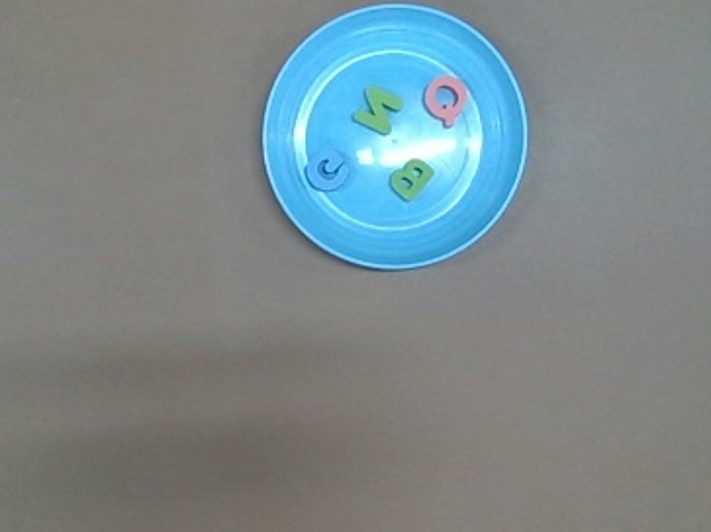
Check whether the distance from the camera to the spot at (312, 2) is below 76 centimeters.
Yes
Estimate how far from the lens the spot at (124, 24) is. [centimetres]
About 59.5 centimeters
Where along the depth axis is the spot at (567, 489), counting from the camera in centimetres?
About 60.4 centimeters
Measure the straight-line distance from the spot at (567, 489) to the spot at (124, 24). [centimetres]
About 51.0 centimeters
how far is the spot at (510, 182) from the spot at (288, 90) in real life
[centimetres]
About 18.1 centimeters
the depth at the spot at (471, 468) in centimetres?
About 60.5 centimeters
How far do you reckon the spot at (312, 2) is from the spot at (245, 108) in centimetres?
About 9.7 centimeters
